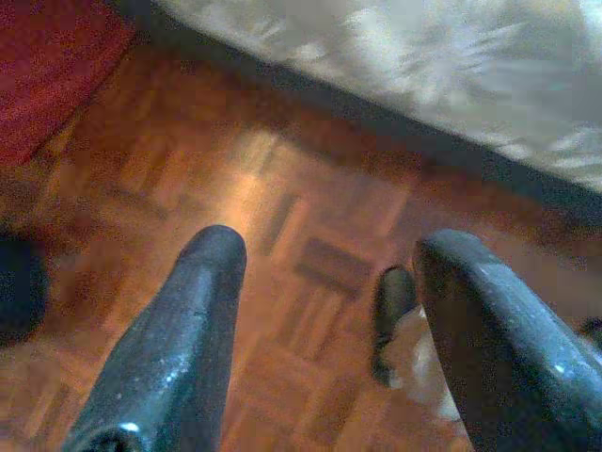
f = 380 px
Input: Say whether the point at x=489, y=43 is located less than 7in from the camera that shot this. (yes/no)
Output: no
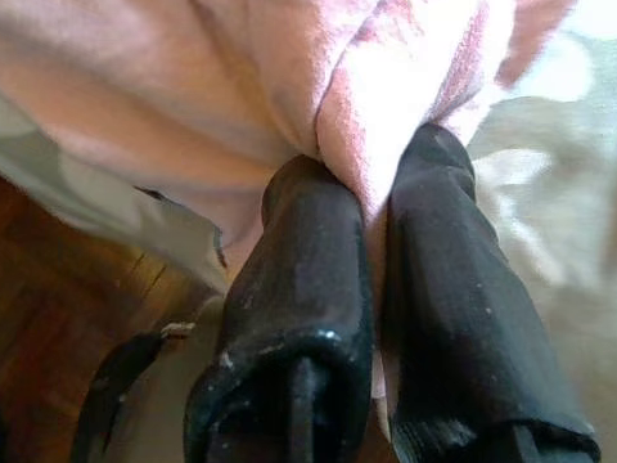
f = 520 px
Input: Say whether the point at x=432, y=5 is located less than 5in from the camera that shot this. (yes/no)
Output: yes
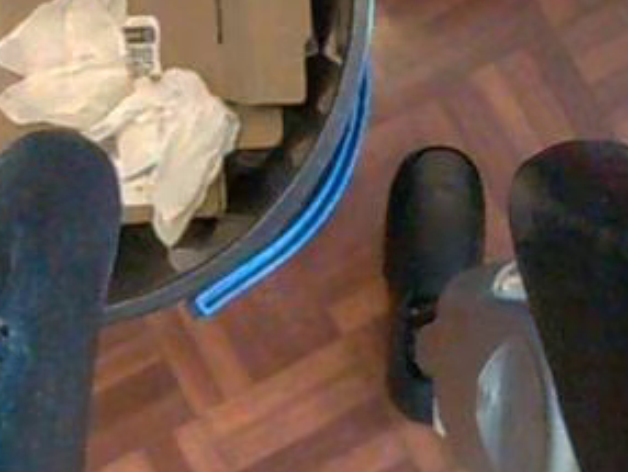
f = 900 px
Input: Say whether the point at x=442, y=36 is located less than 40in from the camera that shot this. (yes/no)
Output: yes
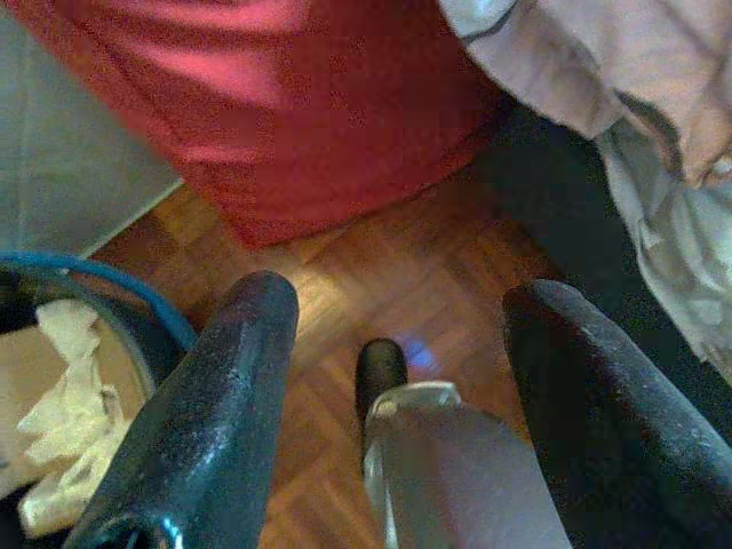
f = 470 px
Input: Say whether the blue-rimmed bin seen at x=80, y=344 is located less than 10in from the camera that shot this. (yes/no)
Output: no
